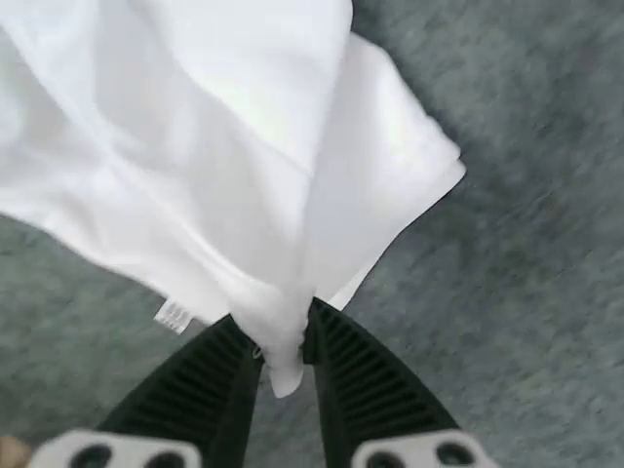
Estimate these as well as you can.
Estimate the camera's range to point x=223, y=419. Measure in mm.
86
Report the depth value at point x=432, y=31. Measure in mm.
188
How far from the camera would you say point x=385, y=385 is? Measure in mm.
94
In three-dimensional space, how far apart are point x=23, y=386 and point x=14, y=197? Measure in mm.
104
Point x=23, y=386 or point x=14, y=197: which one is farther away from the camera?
point x=23, y=386
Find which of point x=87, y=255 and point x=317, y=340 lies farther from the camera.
point x=87, y=255
